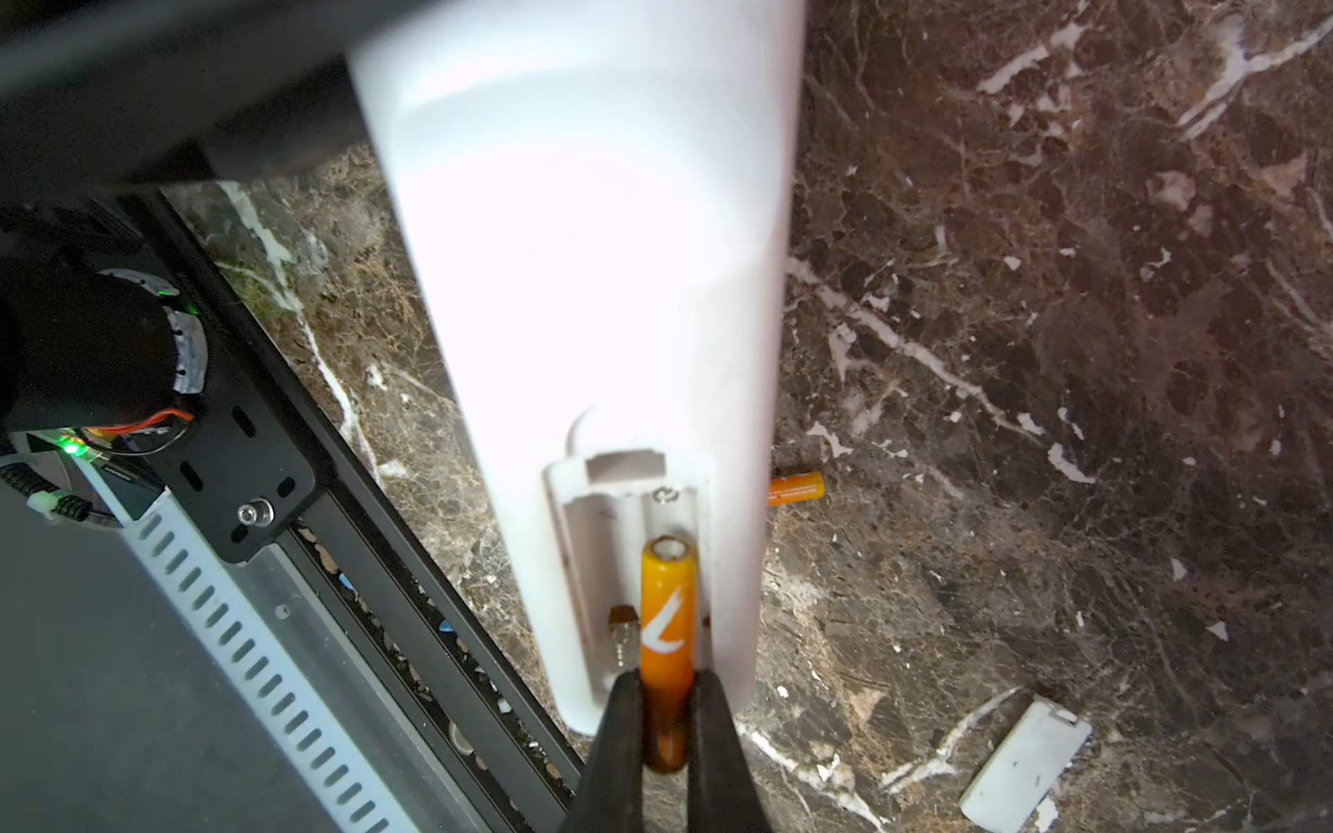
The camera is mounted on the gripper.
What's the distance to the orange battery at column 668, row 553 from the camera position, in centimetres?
8.0 centimetres.

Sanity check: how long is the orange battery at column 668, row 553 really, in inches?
1.6 inches.

